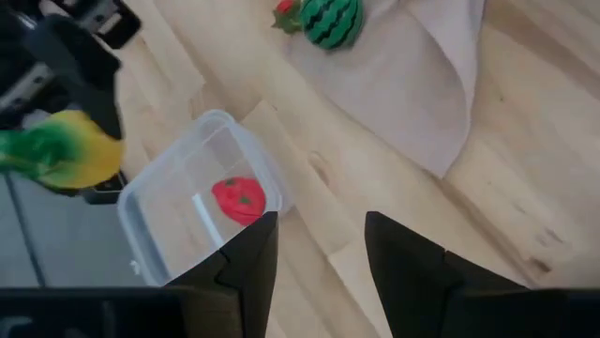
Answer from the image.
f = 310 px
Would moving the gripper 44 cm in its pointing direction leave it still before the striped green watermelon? No.
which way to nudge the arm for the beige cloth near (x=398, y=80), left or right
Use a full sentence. In the photo, the beige cloth is found to the right of the gripper.
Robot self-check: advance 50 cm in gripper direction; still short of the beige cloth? No.
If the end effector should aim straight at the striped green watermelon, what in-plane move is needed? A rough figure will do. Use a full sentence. Aligning the claw with the striped green watermelon in the end effector's frame takes 2 cm to the right and 9 cm up.
